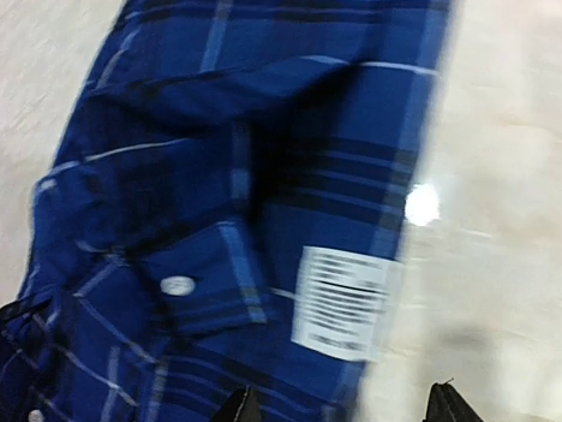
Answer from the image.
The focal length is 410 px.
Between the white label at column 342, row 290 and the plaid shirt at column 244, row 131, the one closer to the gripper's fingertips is the white label.
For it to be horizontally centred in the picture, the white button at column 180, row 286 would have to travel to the right.
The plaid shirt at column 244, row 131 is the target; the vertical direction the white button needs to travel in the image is up.
